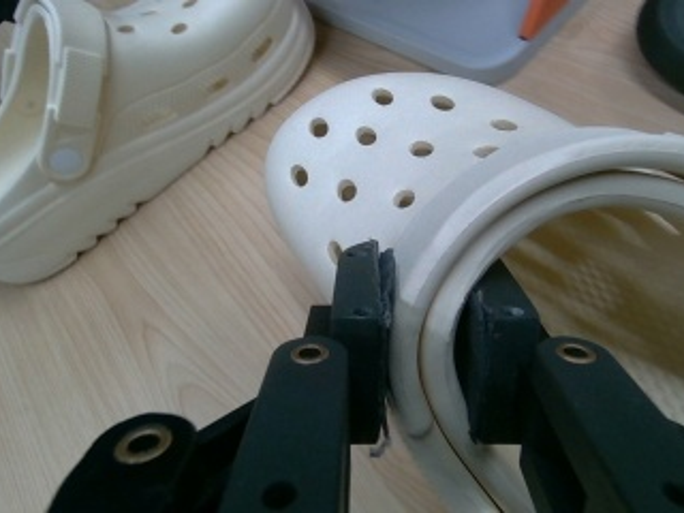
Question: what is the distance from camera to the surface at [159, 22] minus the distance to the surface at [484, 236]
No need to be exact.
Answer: about 0.18 metres

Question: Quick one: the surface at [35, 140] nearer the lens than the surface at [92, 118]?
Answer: nope

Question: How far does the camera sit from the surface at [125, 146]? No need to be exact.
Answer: about 0.27 metres

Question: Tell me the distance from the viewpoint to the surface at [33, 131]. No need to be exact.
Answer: about 0.30 metres

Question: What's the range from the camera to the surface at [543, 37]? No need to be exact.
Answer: about 0.25 metres

